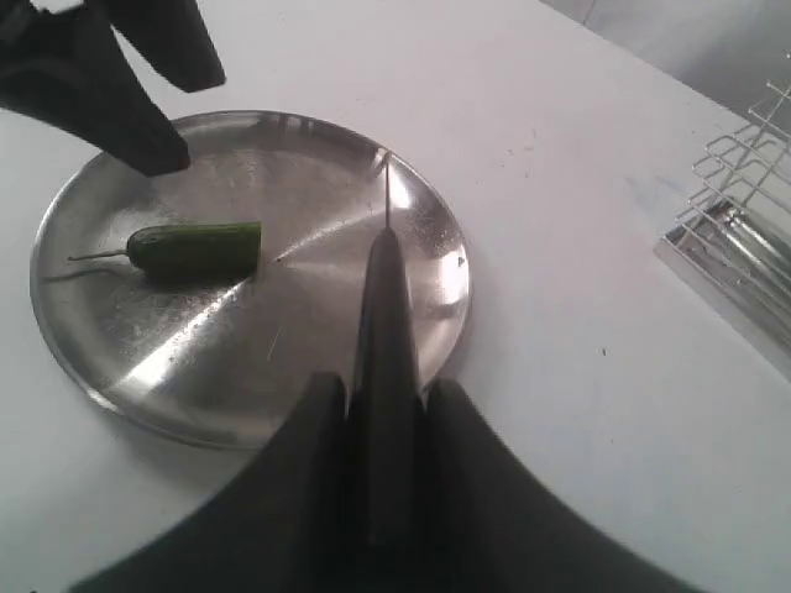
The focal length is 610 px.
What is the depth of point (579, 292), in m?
0.46
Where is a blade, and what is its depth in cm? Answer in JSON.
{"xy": [386, 199], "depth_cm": 46.2}
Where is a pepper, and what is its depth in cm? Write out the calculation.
Position in the image: (199, 247)
Opposite edges: (100, 252), (258, 248)
Size in the image = √((258 − 100)² + (252 − 248)²) = 158 px
Real size ≈ 10.1 cm
Depth = focal length × real size / size in the image = 610 × 10.1 / 158 = 39.0 cm
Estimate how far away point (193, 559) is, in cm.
6.4
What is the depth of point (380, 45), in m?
0.65
